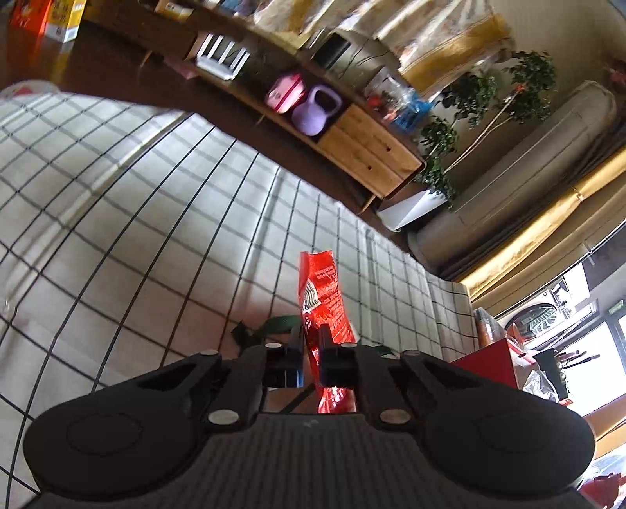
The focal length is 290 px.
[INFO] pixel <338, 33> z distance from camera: 1.21 metres.
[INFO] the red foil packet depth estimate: 0.15 metres.
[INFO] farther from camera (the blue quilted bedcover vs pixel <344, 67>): No blue quilted bedcover in view.
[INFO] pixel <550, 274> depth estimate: 1.32 metres.
